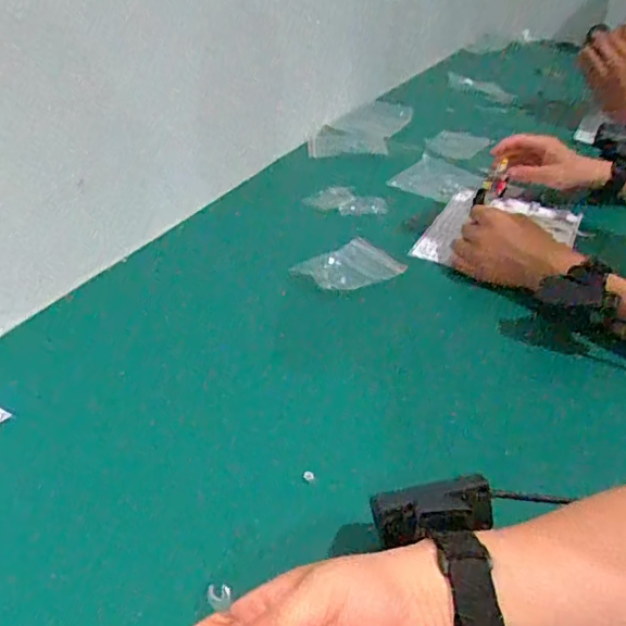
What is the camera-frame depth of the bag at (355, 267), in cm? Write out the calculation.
Opposite edges: (290, 270), (407, 266)
Actual span across the line of sight ≈ 12.7 cm
Apparent span = √((407 - 290)² + (270 - 266)²) = 117 px
Focal length ≈ 610 px
Depth = focal length · actual span / apparent span = 610 · 12.7 / 117 = 66.2 cm
